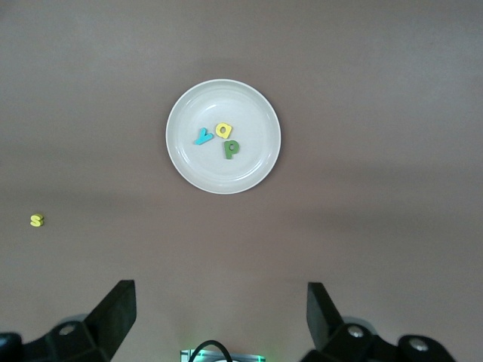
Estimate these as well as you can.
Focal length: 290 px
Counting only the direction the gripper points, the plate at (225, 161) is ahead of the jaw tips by 37.8 cm.
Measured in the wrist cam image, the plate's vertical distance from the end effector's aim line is 5.4 cm up.
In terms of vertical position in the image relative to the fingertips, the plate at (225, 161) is further up.
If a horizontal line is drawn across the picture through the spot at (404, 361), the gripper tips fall above it.
